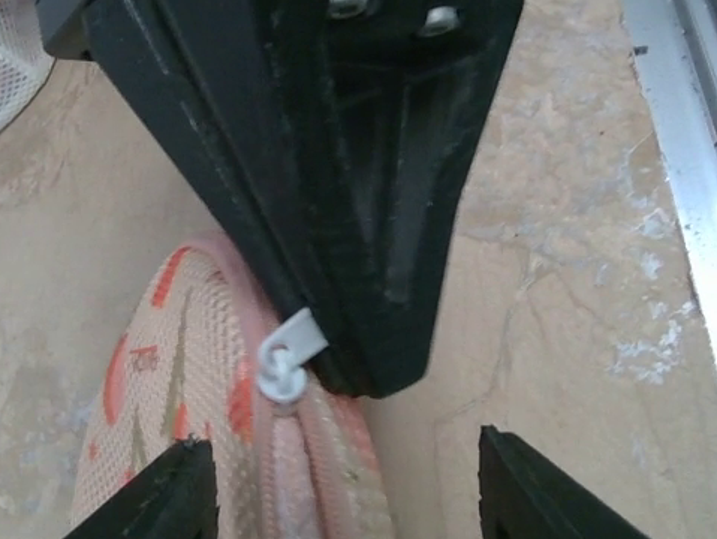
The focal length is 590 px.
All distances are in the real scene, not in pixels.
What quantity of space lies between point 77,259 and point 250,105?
0.298 m

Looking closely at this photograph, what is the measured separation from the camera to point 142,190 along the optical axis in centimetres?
34.0

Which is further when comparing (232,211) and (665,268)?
(665,268)

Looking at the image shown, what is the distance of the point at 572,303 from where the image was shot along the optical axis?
22.1 cm

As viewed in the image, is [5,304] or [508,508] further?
[5,304]

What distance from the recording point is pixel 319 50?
0.077m

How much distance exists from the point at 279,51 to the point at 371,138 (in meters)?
0.035

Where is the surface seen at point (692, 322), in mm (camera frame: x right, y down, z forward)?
(114, 18, 203)

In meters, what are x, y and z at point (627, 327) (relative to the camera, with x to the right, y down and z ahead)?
(0.095, 0.020, 0.210)

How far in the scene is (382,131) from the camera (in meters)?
0.109

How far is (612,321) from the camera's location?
0.698 ft

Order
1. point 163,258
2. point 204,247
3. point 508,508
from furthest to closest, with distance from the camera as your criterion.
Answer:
point 163,258
point 204,247
point 508,508

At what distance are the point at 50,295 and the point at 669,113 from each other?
331 mm

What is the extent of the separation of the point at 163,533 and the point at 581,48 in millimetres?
267

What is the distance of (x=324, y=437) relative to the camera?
94mm

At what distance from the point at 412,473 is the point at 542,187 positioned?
0.126m

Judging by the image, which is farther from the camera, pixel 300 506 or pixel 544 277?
pixel 544 277

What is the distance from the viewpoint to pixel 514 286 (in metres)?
0.232

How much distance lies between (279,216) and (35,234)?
0.337 metres

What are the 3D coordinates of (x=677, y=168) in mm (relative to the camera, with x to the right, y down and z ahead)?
(124, -39, 231)

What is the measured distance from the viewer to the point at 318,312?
0.096 m

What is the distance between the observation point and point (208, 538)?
7.0cm

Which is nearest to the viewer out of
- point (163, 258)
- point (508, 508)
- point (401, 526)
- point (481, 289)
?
point (508, 508)
